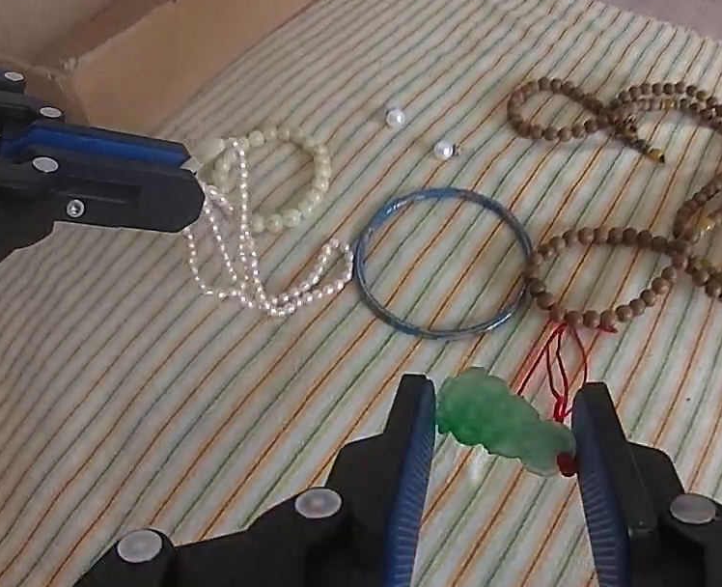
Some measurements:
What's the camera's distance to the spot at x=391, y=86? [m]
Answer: 0.295m.
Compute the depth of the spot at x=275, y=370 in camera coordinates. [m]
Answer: 0.219m.
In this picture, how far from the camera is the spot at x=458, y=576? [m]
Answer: 0.172m.
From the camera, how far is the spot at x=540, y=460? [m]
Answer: 0.116m.
